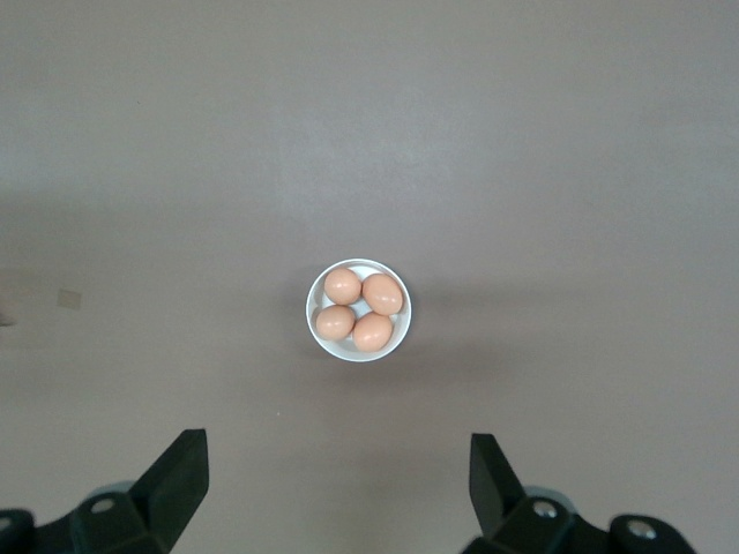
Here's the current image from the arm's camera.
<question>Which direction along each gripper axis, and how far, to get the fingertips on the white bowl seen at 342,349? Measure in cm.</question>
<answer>Left 2 centimeters, down 6 centimeters and forward 35 centimeters.</answer>
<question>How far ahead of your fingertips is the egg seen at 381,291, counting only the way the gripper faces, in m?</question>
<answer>0.34 meters.</answer>
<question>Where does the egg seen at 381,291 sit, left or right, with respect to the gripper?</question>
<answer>Right.</answer>
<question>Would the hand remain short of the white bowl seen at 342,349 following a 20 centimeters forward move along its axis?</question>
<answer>Yes.</answer>
